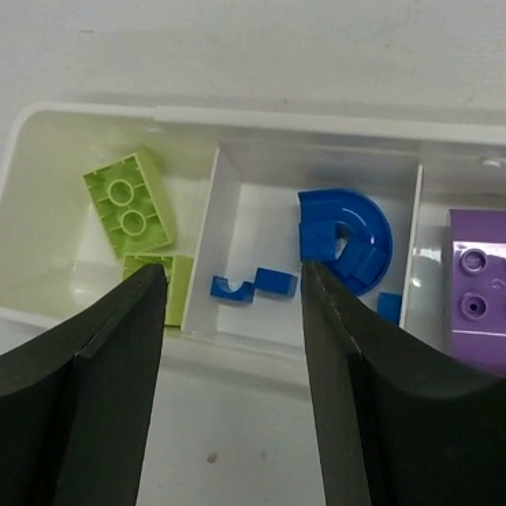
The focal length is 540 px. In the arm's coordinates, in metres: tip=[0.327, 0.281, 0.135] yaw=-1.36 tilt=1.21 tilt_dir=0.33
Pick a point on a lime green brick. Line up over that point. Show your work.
Lime green brick: at (129, 193)
Going straight down, the gripper lands at: (311, 316)
Error right in the image ≈ -0.083 m
Error up in the image ≈ 0.061 m
Image right, in the arm's axes = (cos(yaw), sin(yaw)) = (cos(-1.36), sin(-1.36)) = (0.209, -0.978)
Image up, in the arm's axes = (-sin(yaw), cos(yaw)) = (0.978, 0.209)
Move = error right · image right + error up · image up = -0.083 · (0.209, -0.978) + 0.061 · (0.978, 0.209) = (0.042, 0.094) m
New position = tip + move = (0.327, 0.281) + (0.042, 0.094) = (0.369, 0.375) m
Distance to move = √(0.042² + 0.094²) = 0.103 m
Lined up already (within 0.02 m)? 0.103 ≥ 0.02, so no
